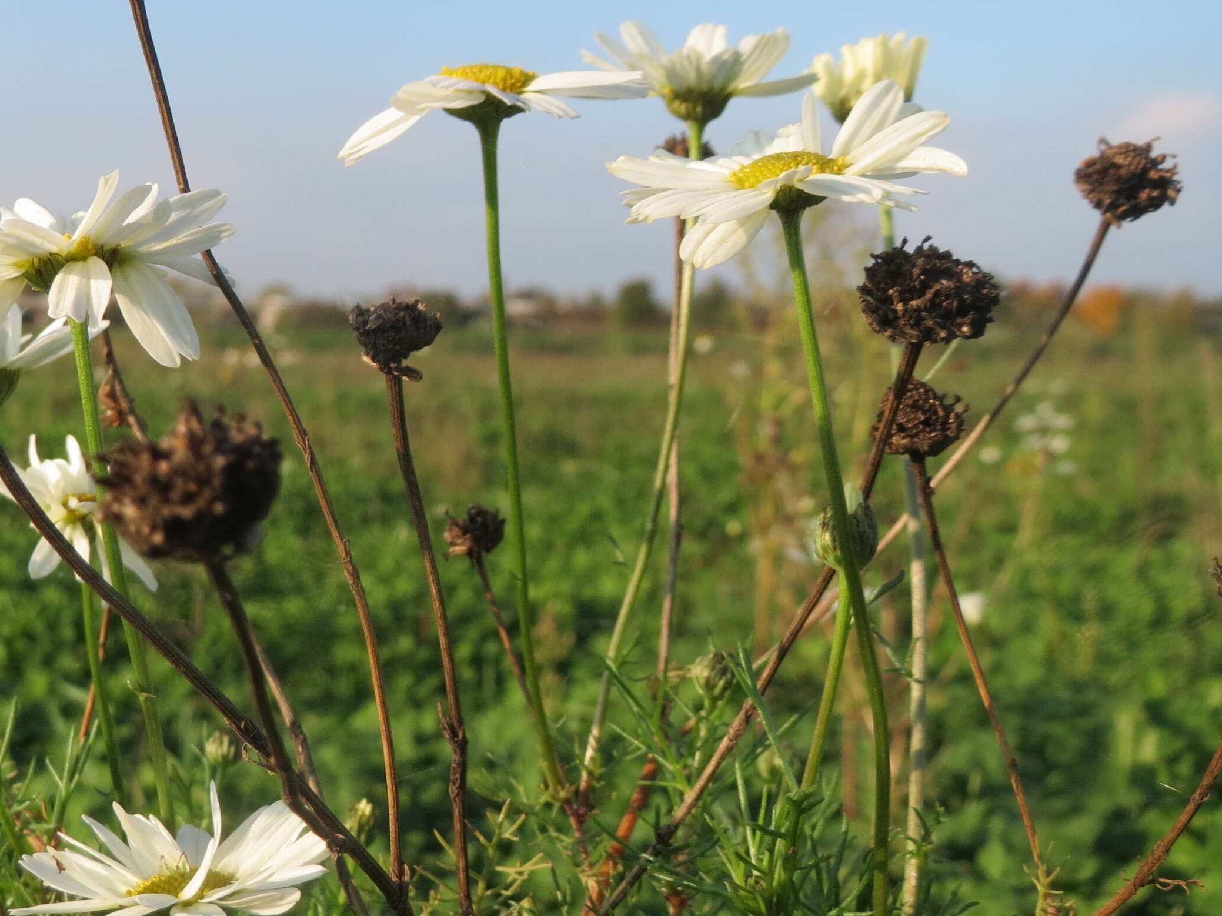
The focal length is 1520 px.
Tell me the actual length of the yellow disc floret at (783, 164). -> Roughly 1.3 cm at its longest.
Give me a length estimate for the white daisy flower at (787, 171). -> About 3.8 cm, I think.
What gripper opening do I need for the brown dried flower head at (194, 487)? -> Probably around 1.4 cm.
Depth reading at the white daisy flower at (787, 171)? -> I'd say 16.7 cm.
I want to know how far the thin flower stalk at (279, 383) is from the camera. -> Roughly 18.4 cm from the viewpoint.
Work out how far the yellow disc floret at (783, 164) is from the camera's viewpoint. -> Roughly 17.4 cm from the viewpoint.
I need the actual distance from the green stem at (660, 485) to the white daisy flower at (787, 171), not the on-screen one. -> Estimated: 6.5 cm.
